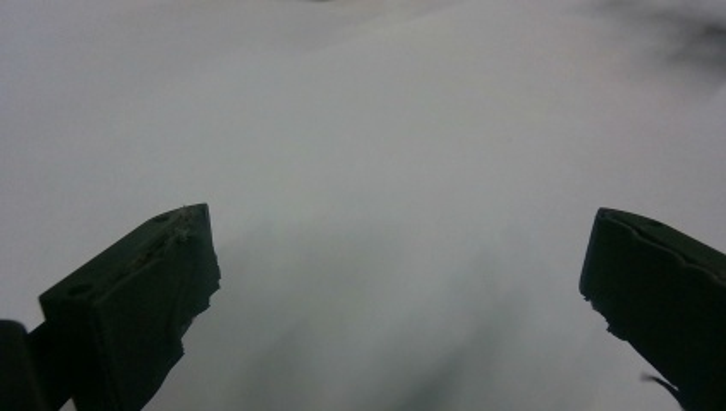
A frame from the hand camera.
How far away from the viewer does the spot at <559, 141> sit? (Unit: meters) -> about 0.202 meters
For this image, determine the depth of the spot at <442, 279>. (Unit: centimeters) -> about 14.2 centimeters
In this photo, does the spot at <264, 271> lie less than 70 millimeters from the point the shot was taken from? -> no
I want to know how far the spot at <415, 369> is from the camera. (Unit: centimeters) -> about 12.1 centimeters
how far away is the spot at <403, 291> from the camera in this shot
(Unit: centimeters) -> about 13.6 centimeters
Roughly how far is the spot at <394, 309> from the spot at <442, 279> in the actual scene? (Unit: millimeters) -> about 23 millimeters
